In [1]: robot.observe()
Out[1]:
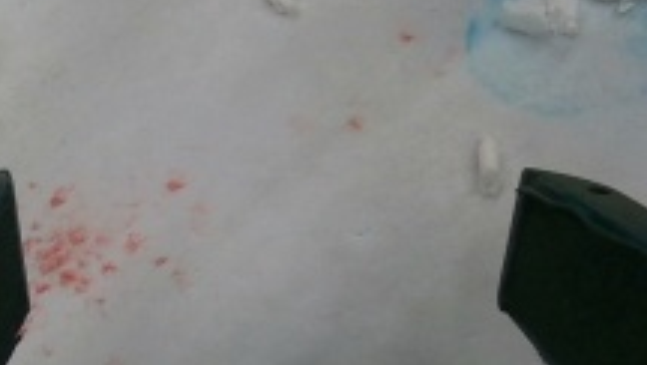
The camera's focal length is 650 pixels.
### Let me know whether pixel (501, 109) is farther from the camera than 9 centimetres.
yes

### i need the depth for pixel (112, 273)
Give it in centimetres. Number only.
14.6

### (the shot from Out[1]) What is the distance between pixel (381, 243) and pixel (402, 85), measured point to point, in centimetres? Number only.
4.4

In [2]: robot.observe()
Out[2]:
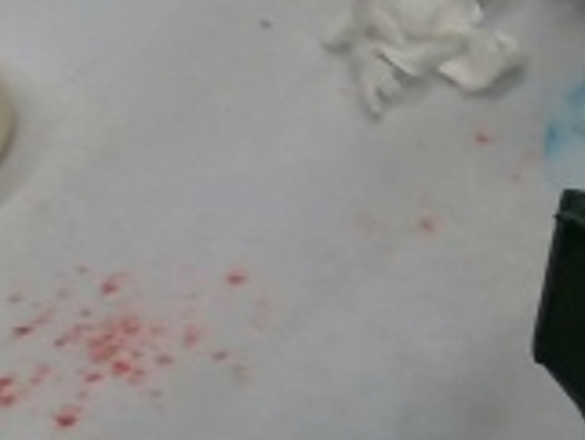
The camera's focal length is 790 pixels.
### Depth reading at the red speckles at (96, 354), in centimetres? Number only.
18.0

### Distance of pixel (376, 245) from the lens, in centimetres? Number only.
18.5

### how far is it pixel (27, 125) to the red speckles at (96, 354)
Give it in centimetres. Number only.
9.6

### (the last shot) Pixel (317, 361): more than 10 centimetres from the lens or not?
yes

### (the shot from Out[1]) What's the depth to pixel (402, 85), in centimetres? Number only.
16.4

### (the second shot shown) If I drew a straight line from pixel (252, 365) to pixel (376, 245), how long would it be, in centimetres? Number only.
4.0

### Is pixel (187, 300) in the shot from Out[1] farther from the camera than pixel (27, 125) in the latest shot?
no

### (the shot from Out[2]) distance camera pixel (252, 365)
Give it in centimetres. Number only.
17.0

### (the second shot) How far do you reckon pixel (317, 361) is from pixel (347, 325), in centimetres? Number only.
1.1

